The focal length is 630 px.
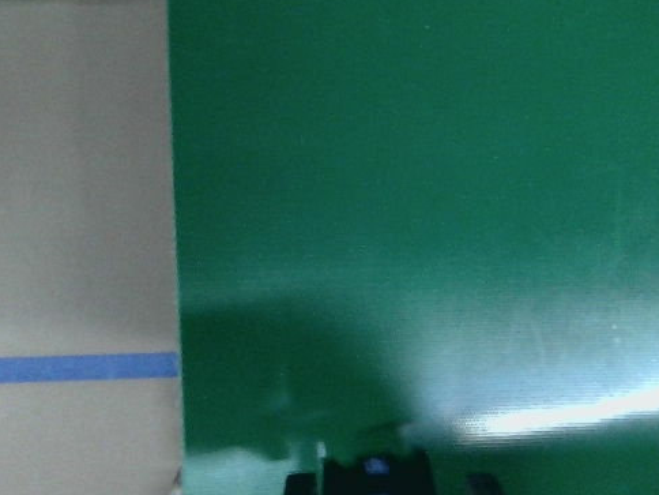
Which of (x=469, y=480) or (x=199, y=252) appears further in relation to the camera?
(x=199, y=252)

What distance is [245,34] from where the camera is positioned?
0.577ft

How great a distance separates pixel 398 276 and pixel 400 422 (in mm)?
43

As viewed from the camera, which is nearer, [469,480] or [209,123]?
[469,480]

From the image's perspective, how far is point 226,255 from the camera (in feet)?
0.579

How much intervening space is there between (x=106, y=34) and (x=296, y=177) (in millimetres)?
118

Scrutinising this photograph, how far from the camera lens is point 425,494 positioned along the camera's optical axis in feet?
0.528

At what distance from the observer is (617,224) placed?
0.604 feet

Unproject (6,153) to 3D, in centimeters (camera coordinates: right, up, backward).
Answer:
(-12.2, 3.5, -24.4)

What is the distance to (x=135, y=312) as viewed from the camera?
0.815 ft

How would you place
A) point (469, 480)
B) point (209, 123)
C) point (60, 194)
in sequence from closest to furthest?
point (469, 480) < point (209, 123) < point (60, 194)

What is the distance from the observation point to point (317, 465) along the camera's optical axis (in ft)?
0.591

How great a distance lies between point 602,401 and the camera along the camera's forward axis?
186mm

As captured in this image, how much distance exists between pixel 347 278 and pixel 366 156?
0.035 meters

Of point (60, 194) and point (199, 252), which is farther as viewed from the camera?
point (60, 194)

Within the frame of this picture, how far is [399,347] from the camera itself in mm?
181

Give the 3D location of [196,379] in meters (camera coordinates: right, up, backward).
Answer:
(-0.037, -0.037, -0.177)

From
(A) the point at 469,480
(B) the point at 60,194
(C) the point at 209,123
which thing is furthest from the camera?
(B) the point at 60,194

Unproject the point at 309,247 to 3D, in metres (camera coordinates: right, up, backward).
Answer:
(-0.006, 0.000, -0.178)

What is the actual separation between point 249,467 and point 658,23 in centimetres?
17.5

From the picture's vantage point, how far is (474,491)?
0.144 m

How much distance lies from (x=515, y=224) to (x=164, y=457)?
165 millimetres

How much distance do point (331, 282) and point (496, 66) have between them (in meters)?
0.078
